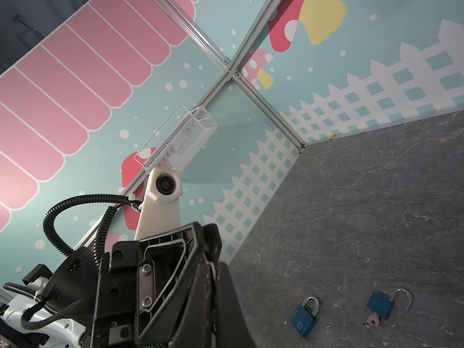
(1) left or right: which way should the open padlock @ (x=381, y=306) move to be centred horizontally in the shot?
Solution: left
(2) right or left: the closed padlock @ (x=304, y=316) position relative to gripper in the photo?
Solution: right
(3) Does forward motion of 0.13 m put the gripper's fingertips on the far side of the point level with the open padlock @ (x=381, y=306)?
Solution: yes
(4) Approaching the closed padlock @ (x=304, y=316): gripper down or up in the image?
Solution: down
